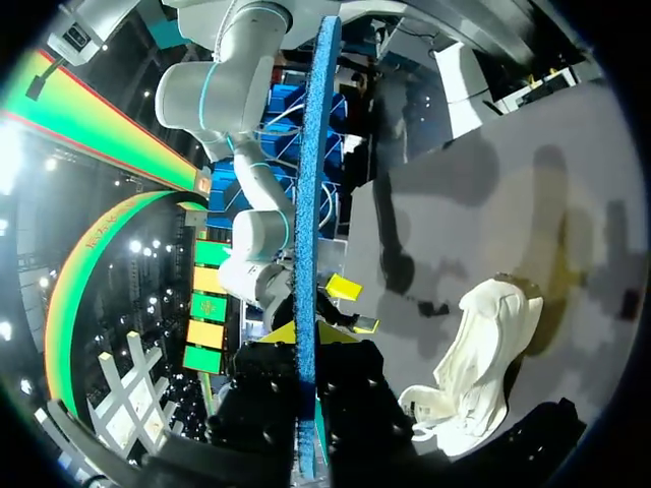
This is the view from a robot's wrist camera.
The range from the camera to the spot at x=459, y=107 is 52 cm.
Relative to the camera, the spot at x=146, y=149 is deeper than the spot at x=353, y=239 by 298 cm.
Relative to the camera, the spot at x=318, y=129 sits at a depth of 7 cm.
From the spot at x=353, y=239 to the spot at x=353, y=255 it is 7 cm.
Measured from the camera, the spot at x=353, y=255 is 90 cm away.
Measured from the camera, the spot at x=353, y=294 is 25 cm away.
